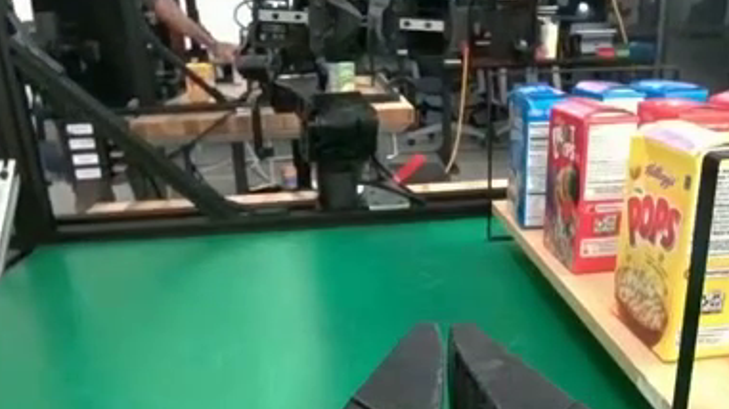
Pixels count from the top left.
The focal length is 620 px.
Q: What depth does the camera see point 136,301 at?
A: ~581 millimetres.
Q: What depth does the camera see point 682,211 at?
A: ~321 millimetres.
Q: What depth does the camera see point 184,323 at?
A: ~530 millimetres.
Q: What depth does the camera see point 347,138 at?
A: ~730 millimetres.
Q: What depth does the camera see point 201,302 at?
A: ~569 millimetres.
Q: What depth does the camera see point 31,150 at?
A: ~751 millimetres.
